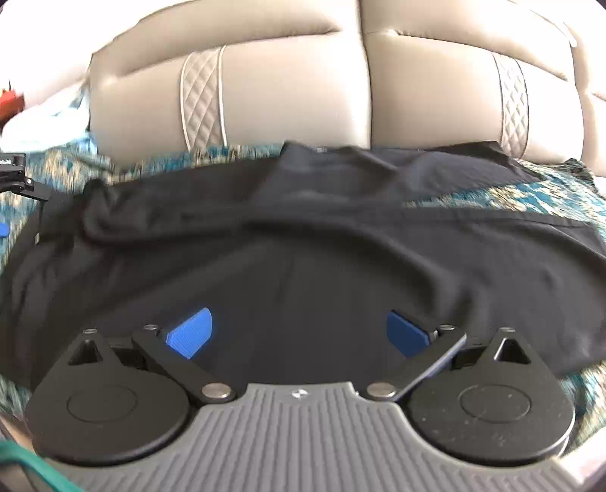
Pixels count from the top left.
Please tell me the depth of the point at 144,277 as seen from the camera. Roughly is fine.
9in or so.
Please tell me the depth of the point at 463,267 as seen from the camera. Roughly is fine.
9in or so.
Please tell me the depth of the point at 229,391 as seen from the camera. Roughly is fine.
2in or so.
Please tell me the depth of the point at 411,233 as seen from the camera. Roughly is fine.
10in or so.
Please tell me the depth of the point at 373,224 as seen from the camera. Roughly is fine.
10in or so.
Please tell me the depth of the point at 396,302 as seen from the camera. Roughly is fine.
8in or so.
